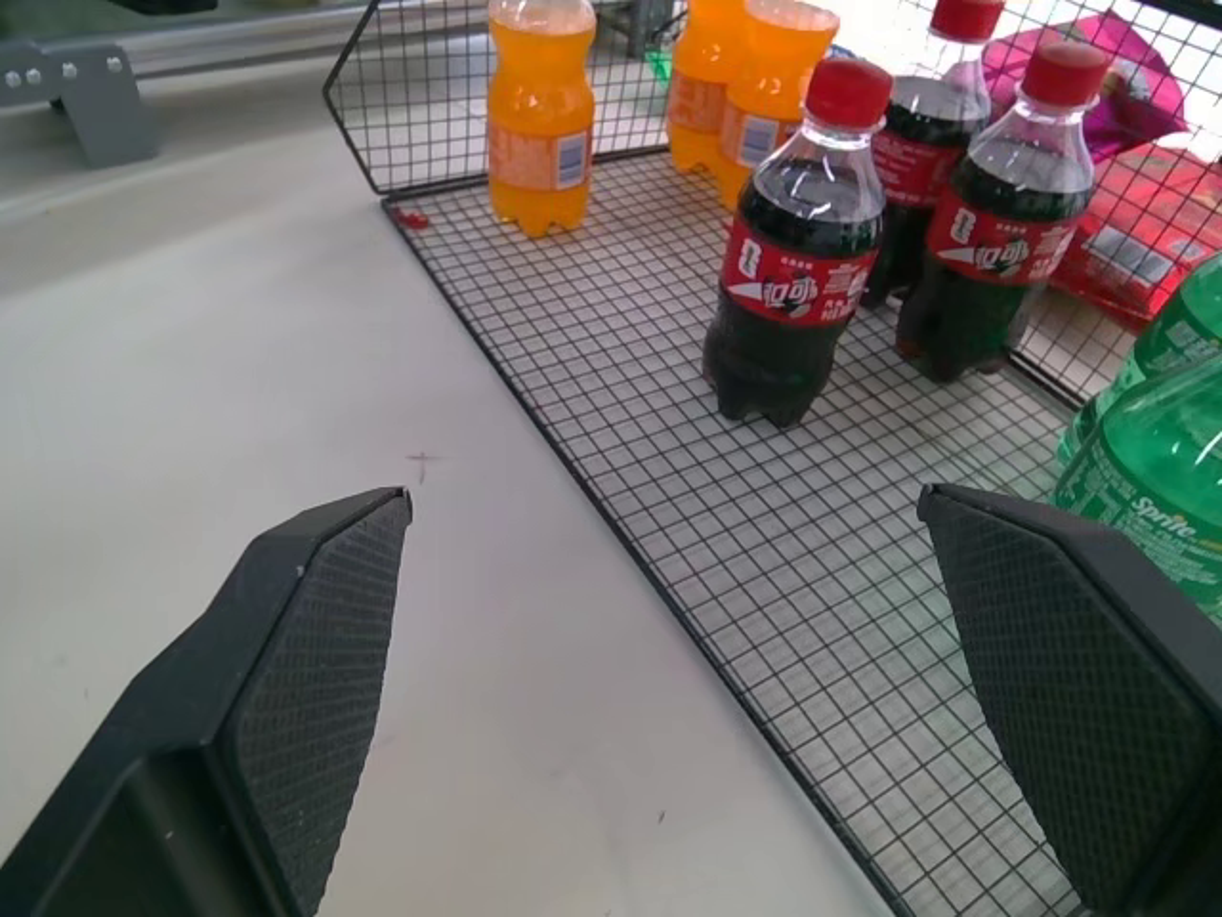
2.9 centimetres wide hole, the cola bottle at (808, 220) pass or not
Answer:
no
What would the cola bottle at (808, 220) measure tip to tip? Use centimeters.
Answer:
15.2 centimetres
